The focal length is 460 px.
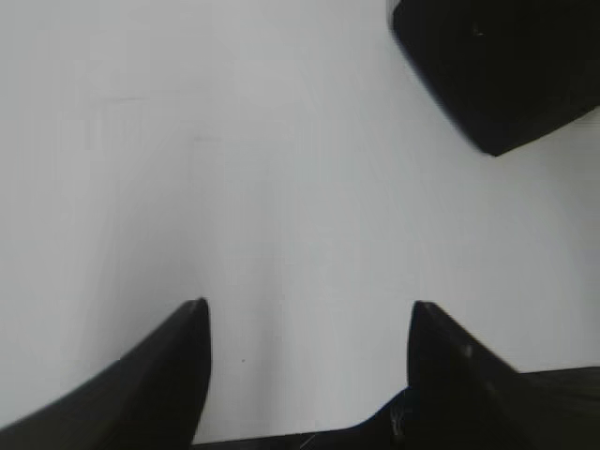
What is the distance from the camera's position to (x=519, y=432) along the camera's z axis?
6.6 cm

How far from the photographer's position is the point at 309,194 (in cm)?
33.6

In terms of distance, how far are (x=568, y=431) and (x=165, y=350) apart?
6.9 centimetres

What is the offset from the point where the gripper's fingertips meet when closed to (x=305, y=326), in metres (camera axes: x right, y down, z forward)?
(-0.001, 0.044, 0.185)

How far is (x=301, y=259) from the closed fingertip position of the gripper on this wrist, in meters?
0.200

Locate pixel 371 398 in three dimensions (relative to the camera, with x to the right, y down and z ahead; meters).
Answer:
(0.044, 0.118, 0.293)

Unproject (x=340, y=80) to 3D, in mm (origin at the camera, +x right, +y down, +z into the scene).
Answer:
(30, -105, 367)

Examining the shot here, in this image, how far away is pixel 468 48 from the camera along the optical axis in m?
0.321

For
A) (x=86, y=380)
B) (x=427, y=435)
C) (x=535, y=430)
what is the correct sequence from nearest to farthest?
(x=535, y=430) < (x=427, y=435) < (x=86, y=380)

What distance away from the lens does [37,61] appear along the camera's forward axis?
361mm

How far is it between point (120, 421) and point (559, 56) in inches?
11.63

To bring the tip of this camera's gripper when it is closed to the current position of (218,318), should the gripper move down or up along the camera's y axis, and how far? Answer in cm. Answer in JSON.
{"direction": "down", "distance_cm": 3.8}

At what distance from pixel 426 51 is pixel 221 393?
284 millimetres

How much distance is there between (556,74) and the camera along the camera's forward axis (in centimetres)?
28.0

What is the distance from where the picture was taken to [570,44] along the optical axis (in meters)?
0.262

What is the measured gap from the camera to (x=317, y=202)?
33.4 centimetres

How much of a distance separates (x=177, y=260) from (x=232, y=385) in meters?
0.091

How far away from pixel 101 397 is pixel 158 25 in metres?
0.362

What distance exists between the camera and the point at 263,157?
1.128ft

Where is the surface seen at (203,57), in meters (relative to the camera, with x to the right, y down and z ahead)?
(-0.079, -0.123, 0.369)

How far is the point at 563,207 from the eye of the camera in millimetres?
340

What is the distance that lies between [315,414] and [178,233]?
5.91 inches

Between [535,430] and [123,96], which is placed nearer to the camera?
[535,430]

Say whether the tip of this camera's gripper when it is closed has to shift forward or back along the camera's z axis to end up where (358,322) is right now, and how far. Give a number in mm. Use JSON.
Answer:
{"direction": "forward", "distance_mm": 188}

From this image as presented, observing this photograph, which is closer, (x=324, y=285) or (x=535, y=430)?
(x=535, y=430)

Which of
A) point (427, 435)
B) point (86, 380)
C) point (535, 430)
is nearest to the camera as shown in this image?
point (535, 430)
